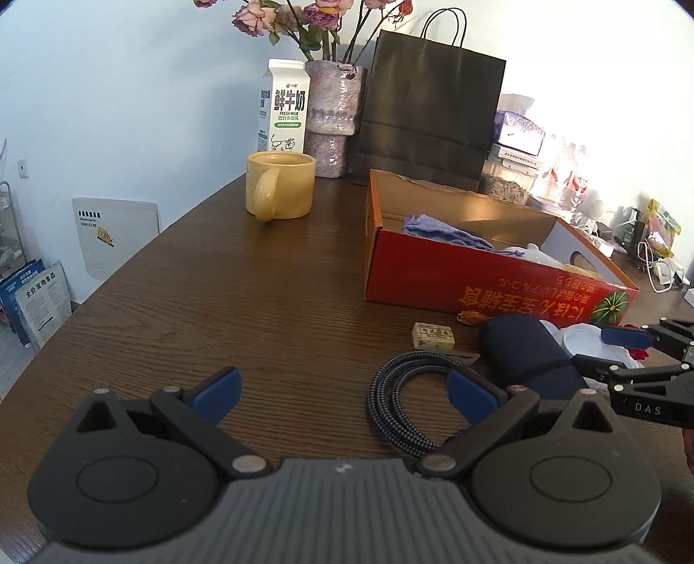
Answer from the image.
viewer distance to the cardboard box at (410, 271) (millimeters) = 271
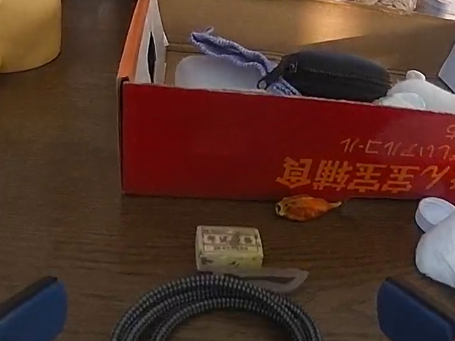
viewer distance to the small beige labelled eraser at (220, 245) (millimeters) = 233
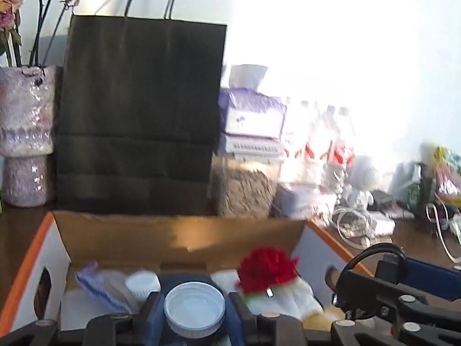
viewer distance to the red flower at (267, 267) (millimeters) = 284
